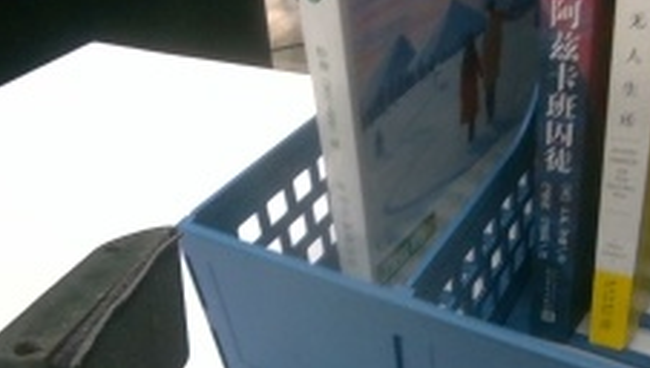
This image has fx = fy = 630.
**Which of the two, pixel x=35, y=56 or pixel x=332, y=84, is further from the camera?**
Depth comparison of pixel x=35, y=56 and pixel x=332, y=84: the farther is pixel x=35, y=56.

**depth from camera for pixel x=522, y=64
I need it in inches.**
Pixel x=522, y=64 lies at roughly 12.8 in from the camera.

**how far away is pixel x=556, y=159 from the camera in this shot
I need it in inches.**
The camera sees pixel x=556, y=159 at a depth of 8.1 in.

**Quick one: pixel x=35, y=240 or pixel x=176, y=119, which is farther out from the camera?**
From the camera's viewpoint, the farther of pixel x=176, y=119 and pixel x=35, y=240 is pixel x=176, y=119.

**How much is the distance from pixel x=522, y=64 to pixel x=35, y=56 (inches)?**
The direct distance between pixel x=522, y=64 and pixel x=35, y=56 works out to 50.5 in.

